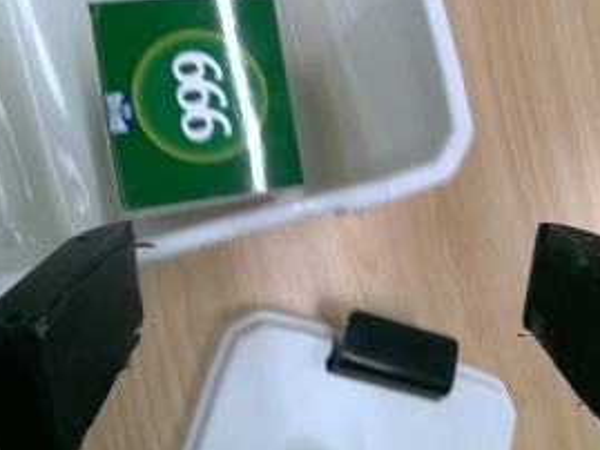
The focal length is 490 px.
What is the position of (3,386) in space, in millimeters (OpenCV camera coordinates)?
(-39, 21, 63)

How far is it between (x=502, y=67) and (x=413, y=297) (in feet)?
0.53

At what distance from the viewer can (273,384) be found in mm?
249

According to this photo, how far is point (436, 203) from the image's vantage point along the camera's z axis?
0.30 m

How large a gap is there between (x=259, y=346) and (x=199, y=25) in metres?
0.15

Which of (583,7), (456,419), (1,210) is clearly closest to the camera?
(1,210)

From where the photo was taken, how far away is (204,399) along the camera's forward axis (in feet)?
0.85

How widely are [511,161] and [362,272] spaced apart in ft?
0.41

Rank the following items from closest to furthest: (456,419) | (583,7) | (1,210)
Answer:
(1,210) < (456,419) < (583,7)

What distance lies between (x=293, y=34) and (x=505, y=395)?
0.795 feet

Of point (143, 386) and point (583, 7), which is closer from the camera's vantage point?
point (143, 386)

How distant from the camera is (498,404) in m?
0.28

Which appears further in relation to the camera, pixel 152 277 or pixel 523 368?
pixel 523 368

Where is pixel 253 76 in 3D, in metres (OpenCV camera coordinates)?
(-0.020, -0.062, 0.203)

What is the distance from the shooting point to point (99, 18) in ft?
0.63

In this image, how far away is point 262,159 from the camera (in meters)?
0.20

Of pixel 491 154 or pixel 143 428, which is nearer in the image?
pixel 143 428

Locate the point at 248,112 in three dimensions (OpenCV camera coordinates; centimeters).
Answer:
(-2.1, -4.7, 20.2)

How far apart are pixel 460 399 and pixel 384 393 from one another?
1.77 inches

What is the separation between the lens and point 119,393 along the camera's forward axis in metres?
0.26

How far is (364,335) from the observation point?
0.822 feet

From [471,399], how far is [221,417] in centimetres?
13.8

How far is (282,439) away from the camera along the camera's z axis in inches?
9.80
